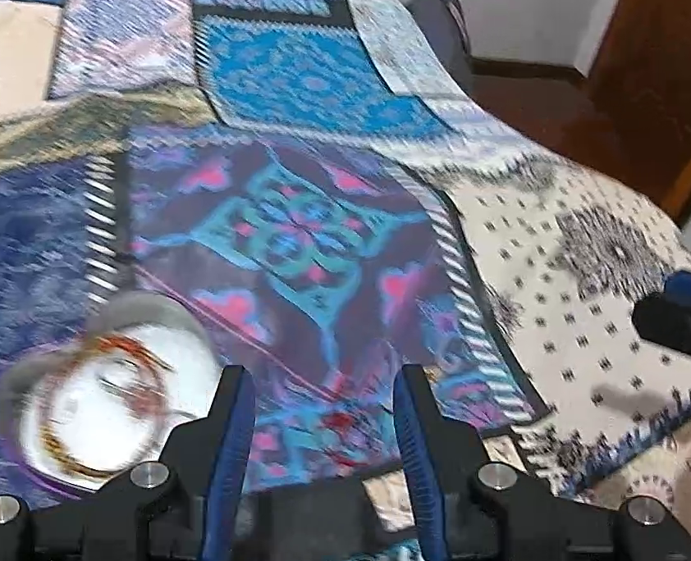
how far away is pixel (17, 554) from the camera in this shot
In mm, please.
55

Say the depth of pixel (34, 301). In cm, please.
22.2

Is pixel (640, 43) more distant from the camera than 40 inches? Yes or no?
Yes

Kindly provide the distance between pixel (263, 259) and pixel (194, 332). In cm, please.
6.6

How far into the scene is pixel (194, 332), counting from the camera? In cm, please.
20.7

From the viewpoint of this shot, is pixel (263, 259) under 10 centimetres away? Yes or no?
No

